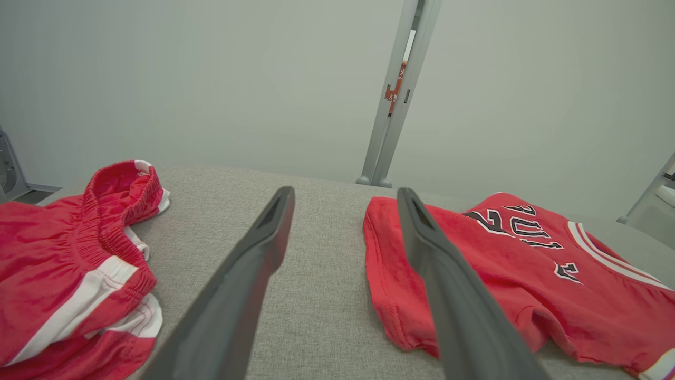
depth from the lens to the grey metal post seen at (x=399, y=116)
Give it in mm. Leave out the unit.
684
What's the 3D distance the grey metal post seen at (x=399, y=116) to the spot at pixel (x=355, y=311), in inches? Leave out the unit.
22.2
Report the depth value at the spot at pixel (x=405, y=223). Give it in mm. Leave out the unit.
92
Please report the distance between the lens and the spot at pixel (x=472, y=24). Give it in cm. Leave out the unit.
59.3
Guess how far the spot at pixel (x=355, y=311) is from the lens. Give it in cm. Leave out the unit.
21.7
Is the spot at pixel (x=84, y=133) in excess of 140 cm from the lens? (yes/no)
No
